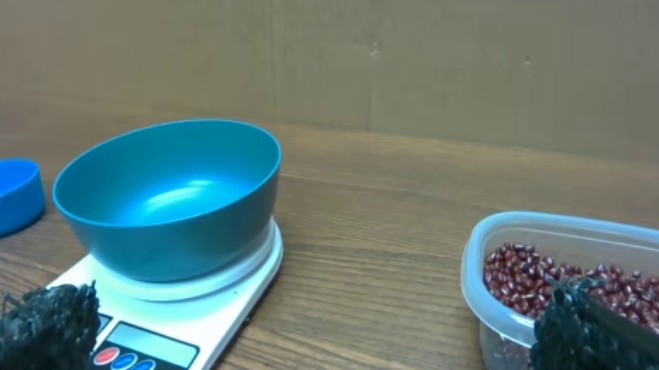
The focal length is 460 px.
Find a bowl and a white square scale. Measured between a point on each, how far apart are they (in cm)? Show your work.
Bowl: pixel (162, 195), depth ≈ 41.9 cm
White square scale: pixel (168, 322), depth ≈ 31.1 cm
Difference in the image plane ≈ 8.5 cm
Depth difference = 41.9 − 31.1 = 10.8 cm
Distance = √(difference in the image plane² + depth difference²) = √(8.5² + 10.8²) = 13.7 cm
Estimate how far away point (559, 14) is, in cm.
52.6
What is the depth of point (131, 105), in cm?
79.0
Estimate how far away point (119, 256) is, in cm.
29.9
